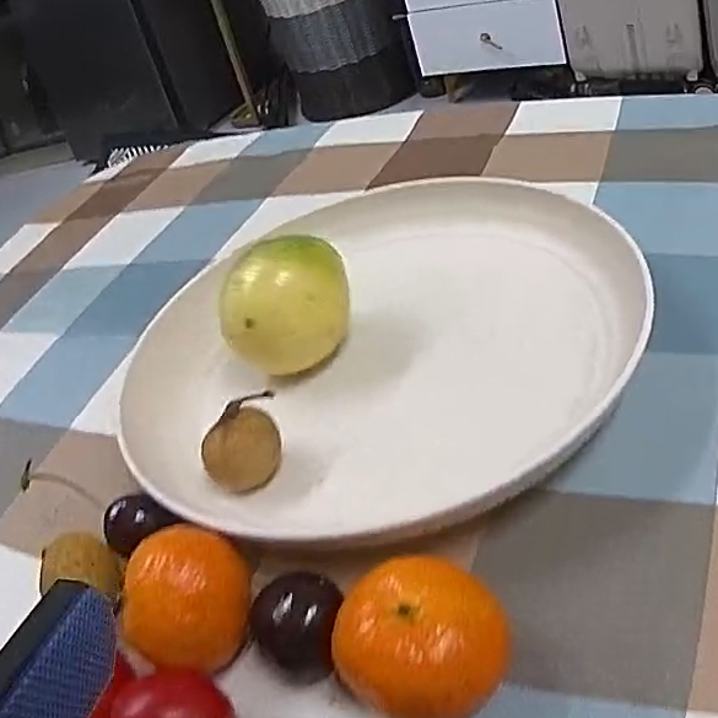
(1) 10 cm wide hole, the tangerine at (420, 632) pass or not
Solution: yes
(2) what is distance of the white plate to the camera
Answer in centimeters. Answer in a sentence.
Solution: The camera is 35.1 cm from the white plate.
